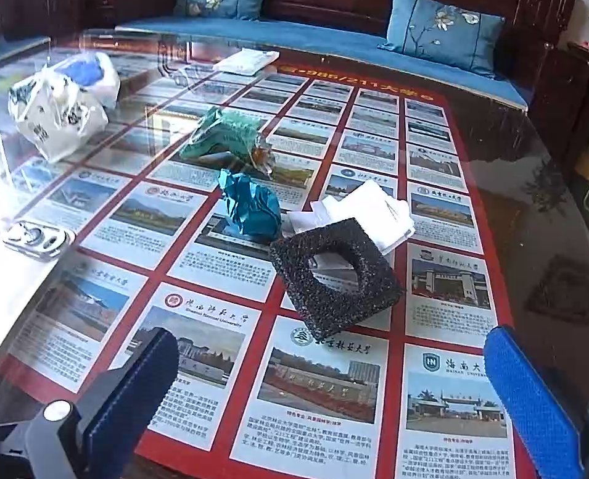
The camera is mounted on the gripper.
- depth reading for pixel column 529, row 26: 1269 millimeters
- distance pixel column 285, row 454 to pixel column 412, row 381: 87 millimeters
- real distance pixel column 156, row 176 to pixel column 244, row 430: 254 millimeters
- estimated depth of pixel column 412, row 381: 207 millimeters
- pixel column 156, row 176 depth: 345 millimeters
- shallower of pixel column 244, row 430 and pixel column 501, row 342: pixel column 501, row 342
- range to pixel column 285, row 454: 169 millimeters
